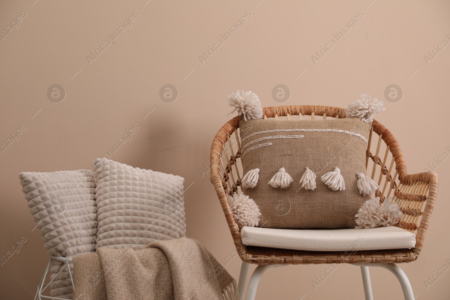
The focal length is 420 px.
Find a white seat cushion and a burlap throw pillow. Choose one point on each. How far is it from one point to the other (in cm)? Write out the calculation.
White seat cushion: at (330, 238), depth ~ 107.3 cm
Burlap throw pillow: at (296, 160), depth ~ 130.5 cm
Gap across the image ~ 20.2 cm
Depth gap = 130.5 - 107.3 = 23.2 cm
Distance = sqrt(gap across the image**2 + depth gap**2) = sqrt(20.2**2 + 23.2**2) = 30.8 cm
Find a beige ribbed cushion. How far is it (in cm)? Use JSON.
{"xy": [137, 205], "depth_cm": 125.4}
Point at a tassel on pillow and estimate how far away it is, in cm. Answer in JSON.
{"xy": [377, 214], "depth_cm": 121.0}
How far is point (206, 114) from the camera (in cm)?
160.6
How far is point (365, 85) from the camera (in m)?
1.65
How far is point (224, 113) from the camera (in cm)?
162.0
